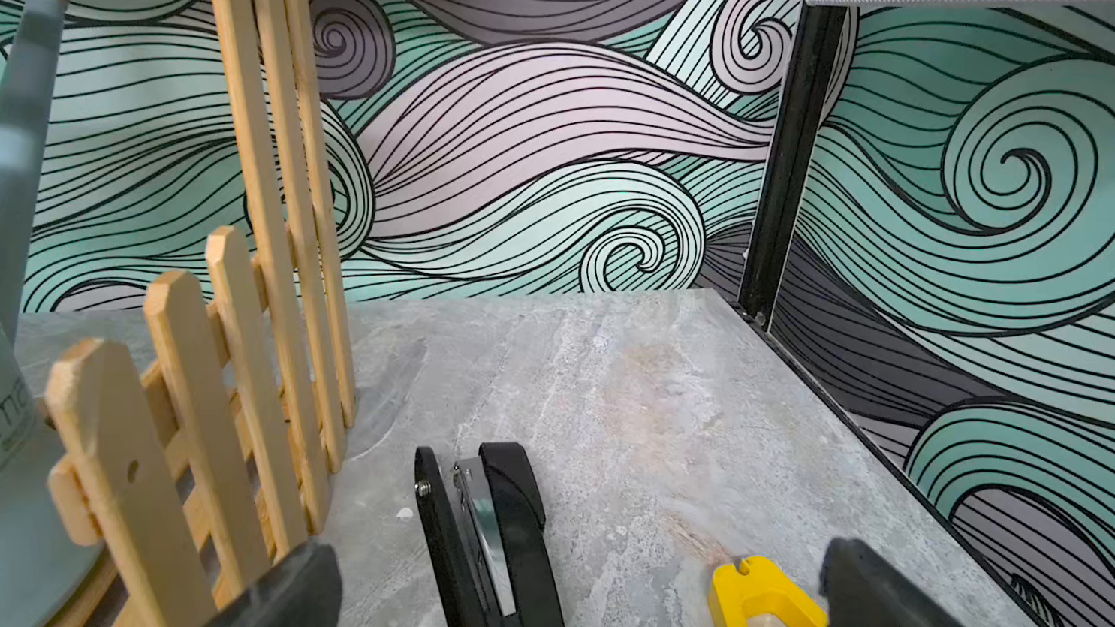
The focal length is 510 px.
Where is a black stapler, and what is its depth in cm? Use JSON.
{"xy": [484, 541], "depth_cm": 24.3}
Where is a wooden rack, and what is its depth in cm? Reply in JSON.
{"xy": [154, 426], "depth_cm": 13.1}
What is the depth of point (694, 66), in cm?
49.7
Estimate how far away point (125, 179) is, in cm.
44.2
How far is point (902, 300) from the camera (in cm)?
42.2
